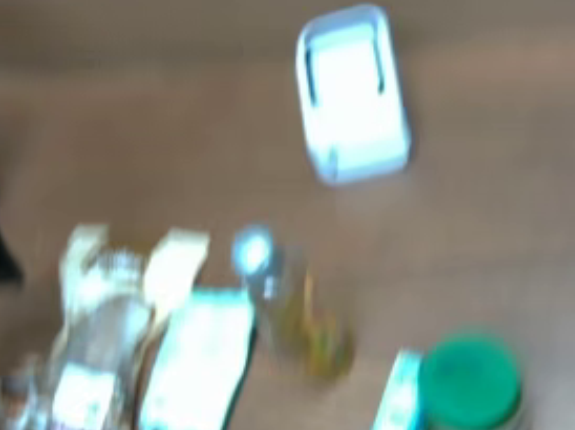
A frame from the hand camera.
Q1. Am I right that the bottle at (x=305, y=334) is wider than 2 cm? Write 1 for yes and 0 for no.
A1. 1

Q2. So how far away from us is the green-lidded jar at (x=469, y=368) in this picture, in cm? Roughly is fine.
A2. 44

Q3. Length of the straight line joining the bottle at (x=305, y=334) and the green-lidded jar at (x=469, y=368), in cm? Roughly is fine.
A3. 12

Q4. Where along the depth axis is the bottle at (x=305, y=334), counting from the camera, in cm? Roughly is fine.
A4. 49

